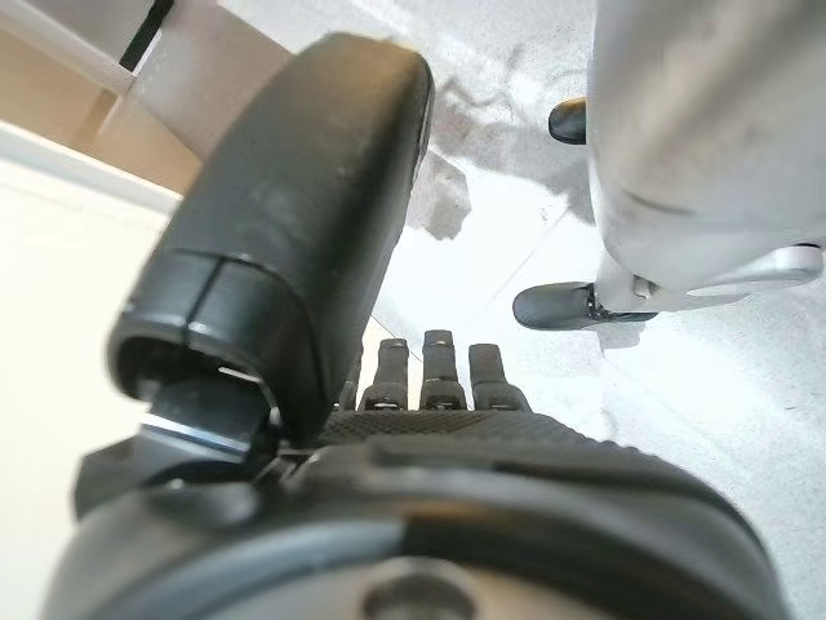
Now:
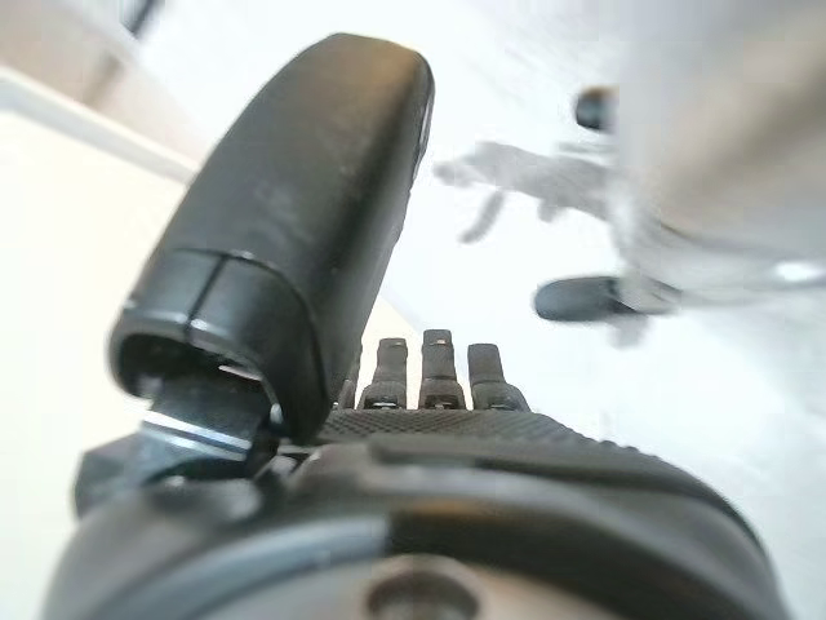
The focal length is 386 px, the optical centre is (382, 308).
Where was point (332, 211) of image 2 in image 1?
on the gripper
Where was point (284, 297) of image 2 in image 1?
on the gripper
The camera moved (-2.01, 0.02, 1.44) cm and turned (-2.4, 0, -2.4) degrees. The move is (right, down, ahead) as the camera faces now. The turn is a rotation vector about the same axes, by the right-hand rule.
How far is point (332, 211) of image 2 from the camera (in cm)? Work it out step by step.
Same point in image 1: it moves with the camera, so can't triangulate
Depth ~ 5.0 cm
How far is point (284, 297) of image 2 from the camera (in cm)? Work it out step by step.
Same point in image 1: it moves with the camera, so can't triangulate
Depth ~ 4.4 cm
